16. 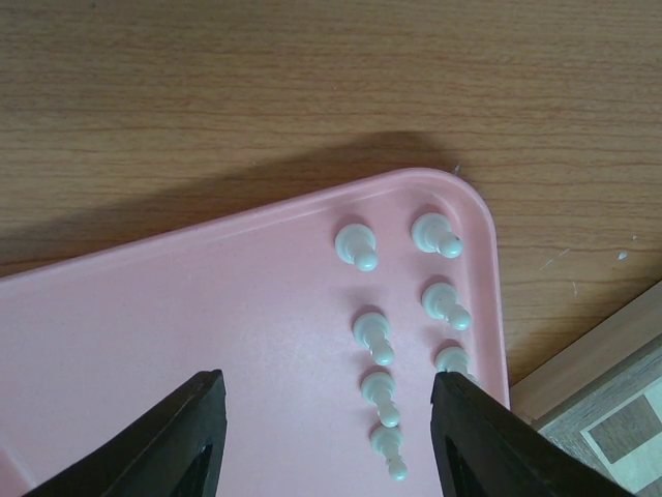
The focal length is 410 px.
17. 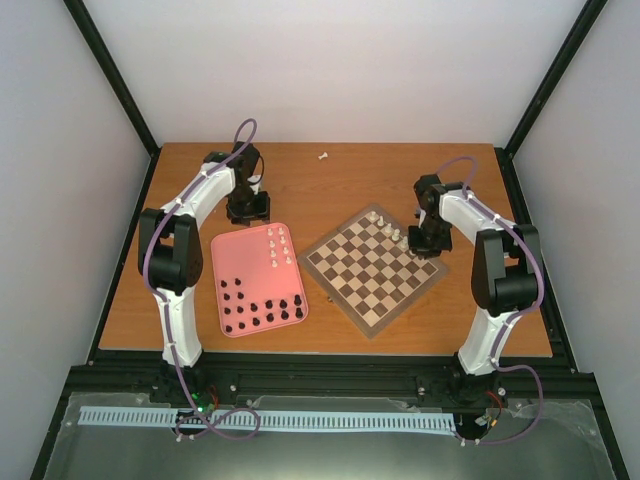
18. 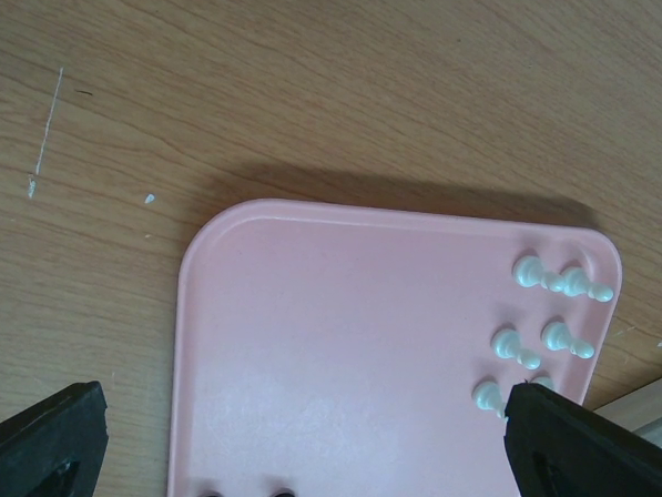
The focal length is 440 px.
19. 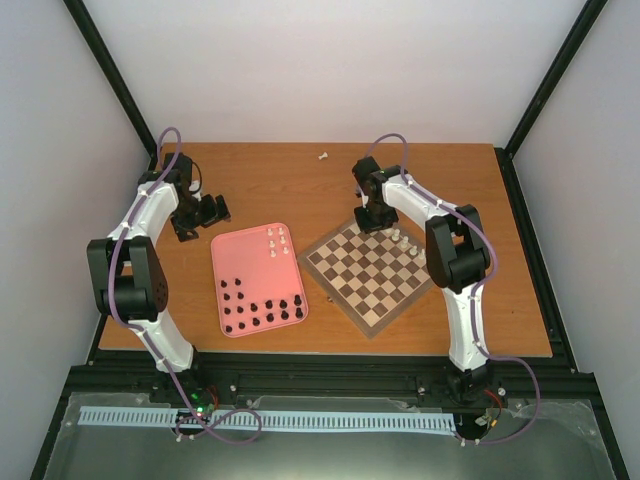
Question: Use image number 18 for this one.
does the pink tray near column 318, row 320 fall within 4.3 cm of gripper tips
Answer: no

